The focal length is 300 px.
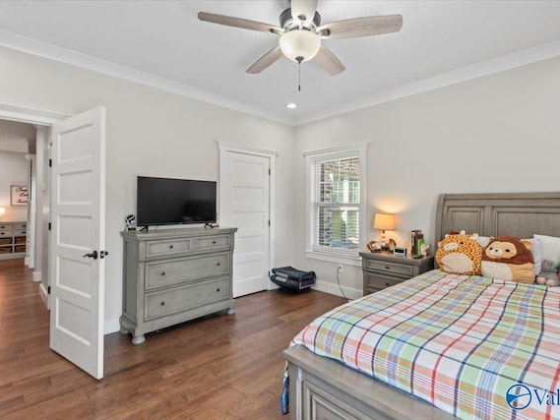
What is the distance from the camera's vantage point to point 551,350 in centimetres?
118

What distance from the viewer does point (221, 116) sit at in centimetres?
406

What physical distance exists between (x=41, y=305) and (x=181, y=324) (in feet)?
6.93

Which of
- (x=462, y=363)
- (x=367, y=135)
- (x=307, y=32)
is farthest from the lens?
(x=367, y=135)

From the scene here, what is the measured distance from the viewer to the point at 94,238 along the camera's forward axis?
2.36m

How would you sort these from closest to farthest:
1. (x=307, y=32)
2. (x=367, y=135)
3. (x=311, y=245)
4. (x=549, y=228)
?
(x=307, y=32) < (x=549, y=228) < (x=367, y=135) < (x=311, y=245)

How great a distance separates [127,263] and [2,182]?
6.42m

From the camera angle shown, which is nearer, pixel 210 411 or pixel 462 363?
pixel 462 363

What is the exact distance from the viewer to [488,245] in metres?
2.53

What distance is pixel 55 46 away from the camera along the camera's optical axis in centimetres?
280

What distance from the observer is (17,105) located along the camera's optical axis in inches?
106

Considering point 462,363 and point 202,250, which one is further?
point 202,250

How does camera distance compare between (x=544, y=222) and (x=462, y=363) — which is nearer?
(x=462, y=363)

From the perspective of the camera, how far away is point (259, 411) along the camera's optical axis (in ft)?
6.32

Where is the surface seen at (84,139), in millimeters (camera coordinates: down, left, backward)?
(-582, 1604, -2511)

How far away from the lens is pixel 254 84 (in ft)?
11.6

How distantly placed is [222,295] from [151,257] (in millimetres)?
989

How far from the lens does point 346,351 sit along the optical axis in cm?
142

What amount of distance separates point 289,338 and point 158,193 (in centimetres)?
209

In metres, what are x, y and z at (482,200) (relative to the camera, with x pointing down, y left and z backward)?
(-0.10, -2.05, -2.91)

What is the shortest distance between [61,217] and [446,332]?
308cm

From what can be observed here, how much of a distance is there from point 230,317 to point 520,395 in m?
2.98

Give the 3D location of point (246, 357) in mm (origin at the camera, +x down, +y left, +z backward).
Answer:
(1287, 287, -2603)
